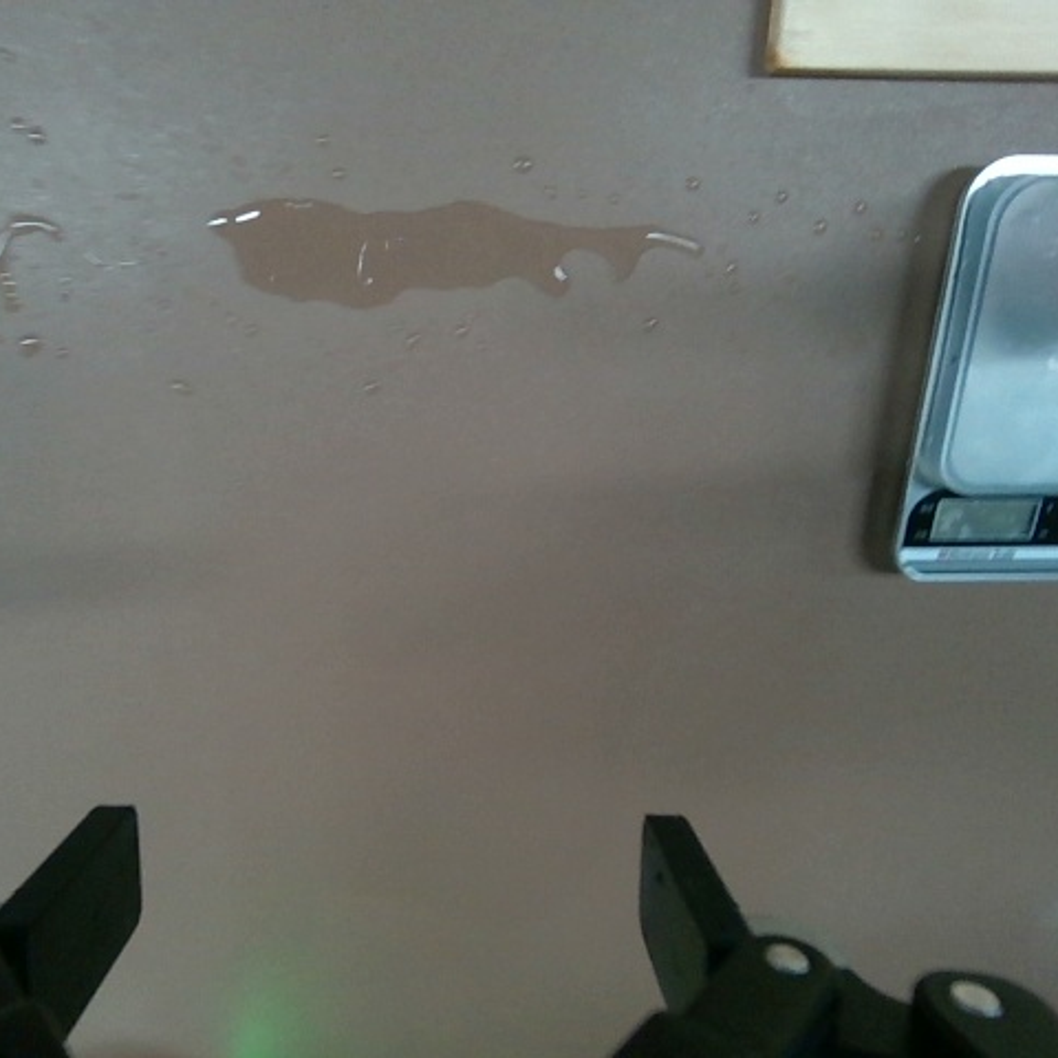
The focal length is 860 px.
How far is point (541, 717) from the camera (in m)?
0.491
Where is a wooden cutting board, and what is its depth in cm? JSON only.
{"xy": [851, 38], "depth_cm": 36.2}
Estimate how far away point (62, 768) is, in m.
0.491
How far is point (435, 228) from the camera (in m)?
0.396
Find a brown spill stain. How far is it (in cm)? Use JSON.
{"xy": [303, 247], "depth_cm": 39.7}
